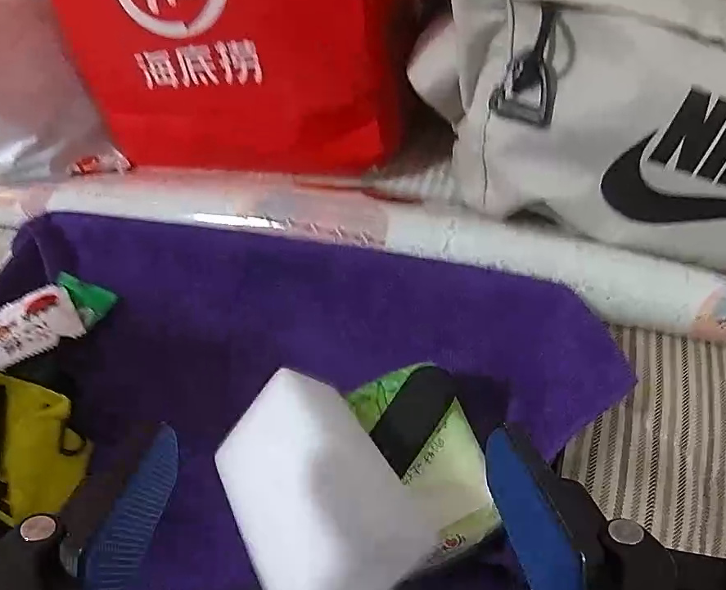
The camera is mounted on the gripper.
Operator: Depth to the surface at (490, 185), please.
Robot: 26.1 centimetres
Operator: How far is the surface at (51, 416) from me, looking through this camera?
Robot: 20.1 centimetres
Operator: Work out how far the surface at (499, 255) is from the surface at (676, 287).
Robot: 9.3 centimetres
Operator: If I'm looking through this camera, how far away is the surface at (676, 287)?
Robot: 21.5 centimetres
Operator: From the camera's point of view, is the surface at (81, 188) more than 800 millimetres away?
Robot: No
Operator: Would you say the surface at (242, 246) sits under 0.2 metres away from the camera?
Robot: No
